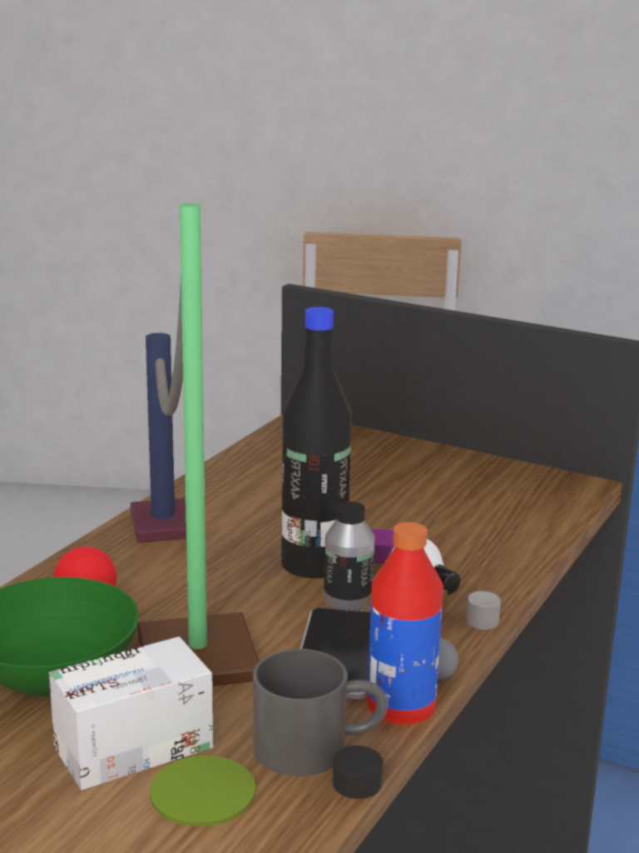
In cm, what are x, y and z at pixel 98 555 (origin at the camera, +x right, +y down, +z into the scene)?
(-23.2, 13.5, 130.7)

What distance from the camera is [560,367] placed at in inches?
65.22

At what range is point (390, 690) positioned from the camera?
3.719 feet

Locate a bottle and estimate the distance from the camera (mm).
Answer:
[314, 452], 1343 mm

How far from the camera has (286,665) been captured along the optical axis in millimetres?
1118

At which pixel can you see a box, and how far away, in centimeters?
(131, 711), 104.5 centimeters

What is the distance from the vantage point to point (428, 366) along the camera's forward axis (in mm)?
1750

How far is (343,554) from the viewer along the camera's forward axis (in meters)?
1.306

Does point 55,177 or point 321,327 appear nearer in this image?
point 321,327

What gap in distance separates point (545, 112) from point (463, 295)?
54.0cm

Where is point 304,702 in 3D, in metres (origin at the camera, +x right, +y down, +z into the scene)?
(-0.012, 0.231, 1.043)

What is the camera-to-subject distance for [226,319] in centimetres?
358.9

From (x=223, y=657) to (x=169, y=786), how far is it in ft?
0.616

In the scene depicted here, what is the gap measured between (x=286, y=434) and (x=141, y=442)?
245.1 cm

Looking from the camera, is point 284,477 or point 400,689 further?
point 284,477

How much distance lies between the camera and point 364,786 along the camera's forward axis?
1039 mm

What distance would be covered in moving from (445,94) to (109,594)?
7.781 ft

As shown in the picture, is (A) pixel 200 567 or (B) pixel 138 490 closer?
(A) pixel 200 567

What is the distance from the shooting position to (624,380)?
1.619 metres
